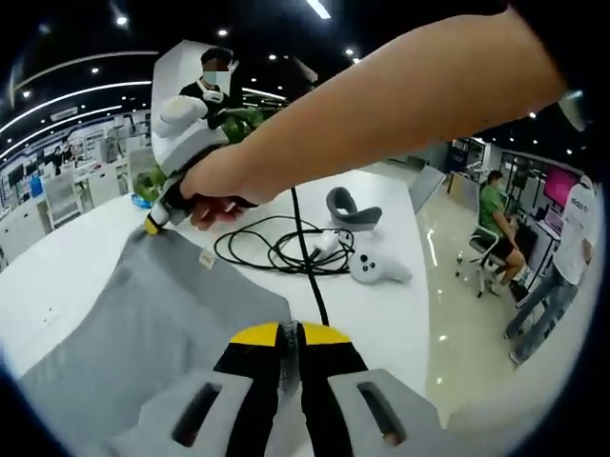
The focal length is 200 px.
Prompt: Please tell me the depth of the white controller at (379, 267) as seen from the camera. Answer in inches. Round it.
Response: 14 in.

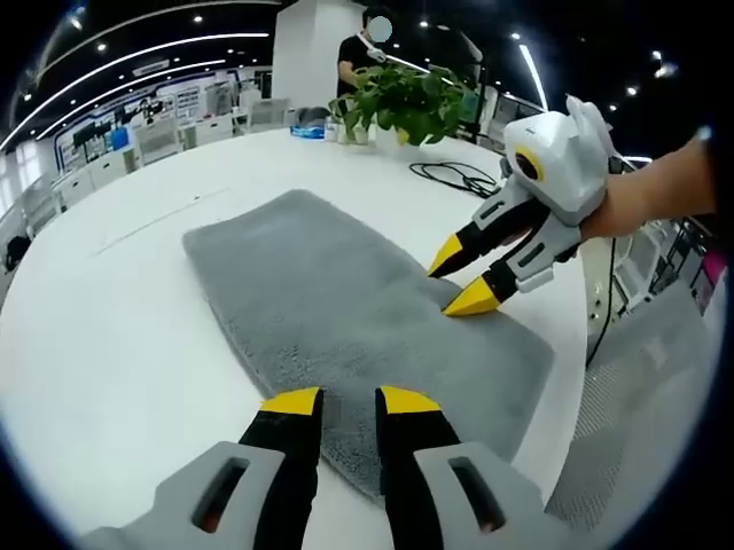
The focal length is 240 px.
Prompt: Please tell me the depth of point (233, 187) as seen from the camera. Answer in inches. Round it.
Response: 15 in.

